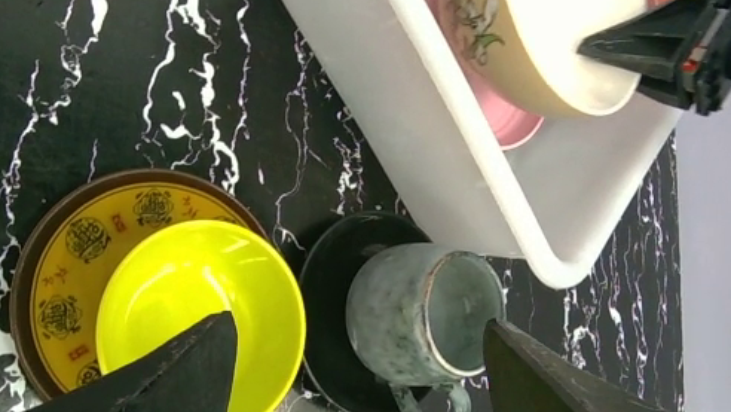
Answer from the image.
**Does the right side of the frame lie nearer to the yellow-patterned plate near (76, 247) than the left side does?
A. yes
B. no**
B.

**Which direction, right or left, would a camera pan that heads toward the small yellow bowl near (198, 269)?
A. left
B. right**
A.

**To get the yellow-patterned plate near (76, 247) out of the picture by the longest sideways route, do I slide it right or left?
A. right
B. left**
A.

